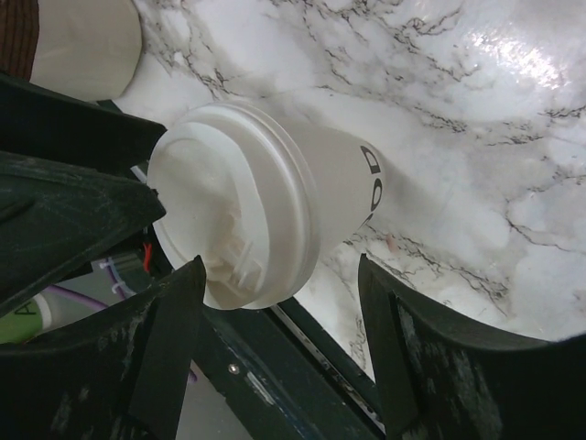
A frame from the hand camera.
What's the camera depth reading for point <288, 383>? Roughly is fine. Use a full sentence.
In this image, the depth of point <288, 383> is roughly 31cm.
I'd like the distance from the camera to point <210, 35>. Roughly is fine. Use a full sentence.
The distance from the camera to point <210, 35> is 29cm.
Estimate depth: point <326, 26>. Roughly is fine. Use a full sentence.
Point <326, 26> sits 23cm from the camera.
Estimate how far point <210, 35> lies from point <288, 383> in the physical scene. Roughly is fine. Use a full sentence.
The distance from point <288, 383> to point <210, 35> is 30cm.
